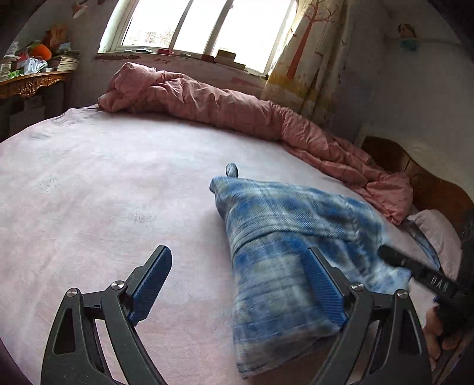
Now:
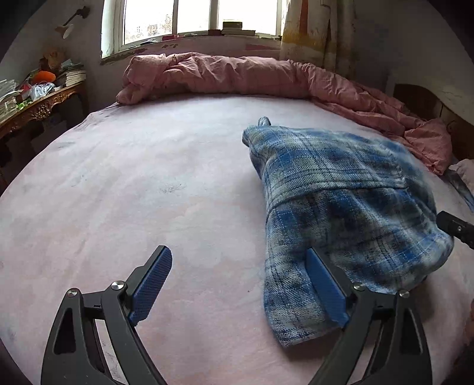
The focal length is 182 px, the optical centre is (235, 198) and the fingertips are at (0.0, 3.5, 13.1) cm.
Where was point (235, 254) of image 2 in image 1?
[203, 294]
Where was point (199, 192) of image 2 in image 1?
[168, 228]
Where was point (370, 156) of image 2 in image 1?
[327, 209]
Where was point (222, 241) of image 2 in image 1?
[191, 281]
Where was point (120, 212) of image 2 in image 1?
[89, 233]
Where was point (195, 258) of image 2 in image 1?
[165, 295]
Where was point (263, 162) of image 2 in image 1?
[227, 210]
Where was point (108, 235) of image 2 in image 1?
[76, 255]
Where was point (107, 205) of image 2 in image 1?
[76, 221]
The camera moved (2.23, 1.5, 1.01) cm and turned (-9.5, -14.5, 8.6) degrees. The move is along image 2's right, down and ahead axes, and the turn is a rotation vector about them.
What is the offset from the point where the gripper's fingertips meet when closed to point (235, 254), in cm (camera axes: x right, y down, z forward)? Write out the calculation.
In image 1: (203, 294)
Lens distortion: too large to triangulate
Depth by eye ~ 16.0 cm
Right of the camera ~ 0.1 cm
Down from the camera ~ 5.1 cm
From the fingertips = (right, down, depth) - fingertips = (0.1, 5.1, 16.0) - (0.0, 3.5, 13.1) = (0.1, 1.6, 2.9) cm
If I closed now, would that point be between the fingertips? no
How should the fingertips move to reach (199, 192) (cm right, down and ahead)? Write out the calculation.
In image 1: (168, 228)
Lens distortion: too large to triangulate
Depth by eye ~ 21.7 cm
Right of the camera = (x - centre x) * depth / focal length = (199 - 235) * 21.7 / 182 = -4.3 cm
Down from the camera = (y - centre y) * depth / focal length = (192 - 198) * 21.7 / 182 = -0.7 cm
From the fingertips = (right, down, depth) - fingertips = (-4.3, -0.7, 21.7) - (0.0, 3.5, 13.1) = (-4.3, -4.2, 8.6) cm
If I closed now, would that point be between the fingertips? no
